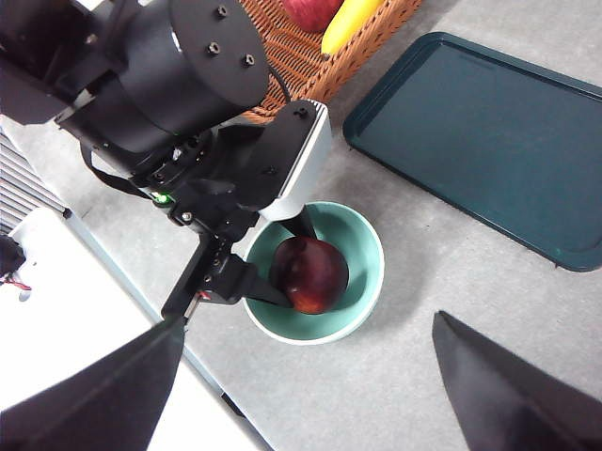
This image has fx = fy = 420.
In this photo, is the dark flat tray at (489, 141) on the right or the left side of the gripper?
Right
Is the bowl at (369, 246) placed to the right of the hand? Answer yes or no.
Yes
With respect to the bowl at (369, 246), does the dark flat tray at (489, 141) appear down or up in the frame?
Up
